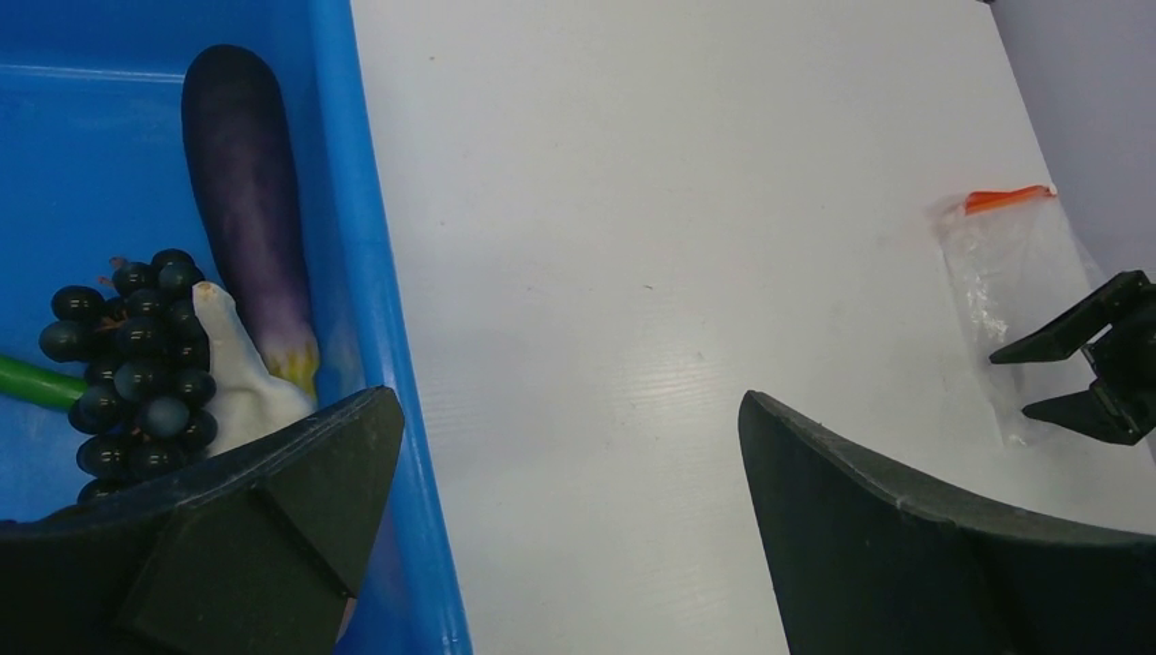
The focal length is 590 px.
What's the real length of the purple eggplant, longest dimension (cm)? 17.9 centimetres
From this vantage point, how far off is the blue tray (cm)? 31.2 centimetres
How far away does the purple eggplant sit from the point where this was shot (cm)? 29.4 centimetres
